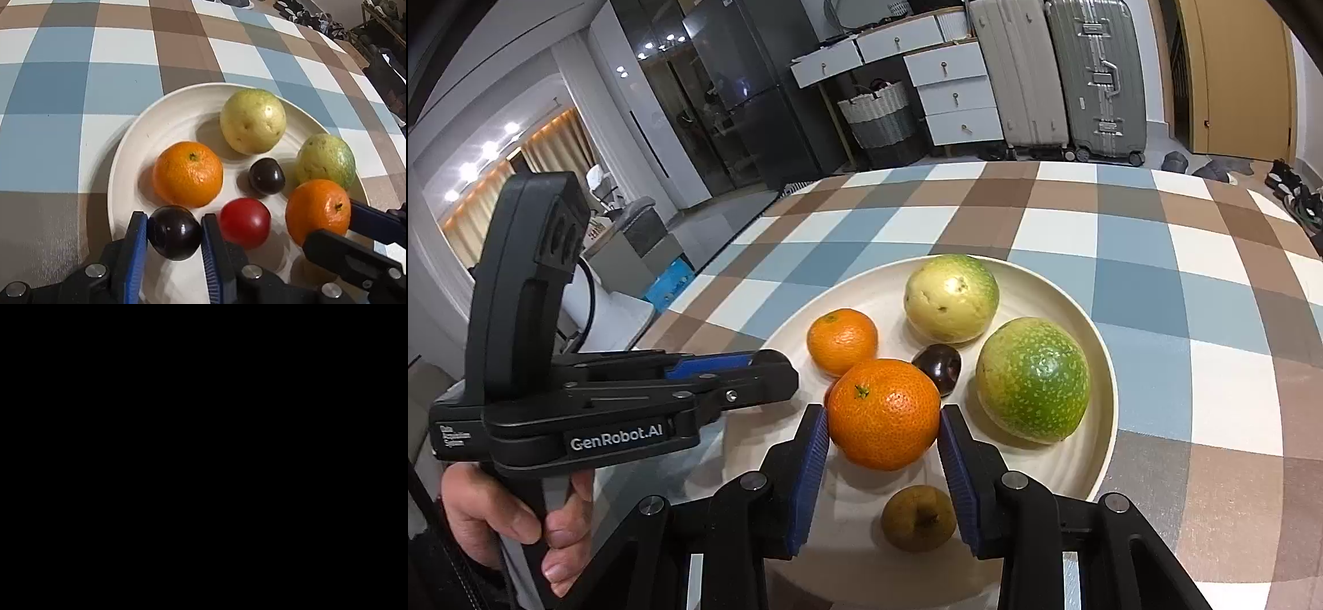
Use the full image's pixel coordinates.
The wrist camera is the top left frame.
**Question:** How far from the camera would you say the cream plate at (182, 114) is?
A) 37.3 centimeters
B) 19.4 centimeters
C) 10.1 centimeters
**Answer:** B) 19.4 centimeters

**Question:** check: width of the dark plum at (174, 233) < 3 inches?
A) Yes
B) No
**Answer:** A) Yes

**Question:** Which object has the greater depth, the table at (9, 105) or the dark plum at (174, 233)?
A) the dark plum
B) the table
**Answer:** B) the table

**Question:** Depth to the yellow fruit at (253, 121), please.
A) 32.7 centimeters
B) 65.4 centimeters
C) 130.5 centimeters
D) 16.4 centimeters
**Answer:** D) 16.4 centimeters

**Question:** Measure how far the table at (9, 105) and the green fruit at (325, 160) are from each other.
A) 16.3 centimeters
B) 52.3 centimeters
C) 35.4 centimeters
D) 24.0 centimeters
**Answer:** D) 24.0 centimeters

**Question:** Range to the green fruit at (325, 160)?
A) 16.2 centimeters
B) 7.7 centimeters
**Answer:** A) 16.2 centimeters

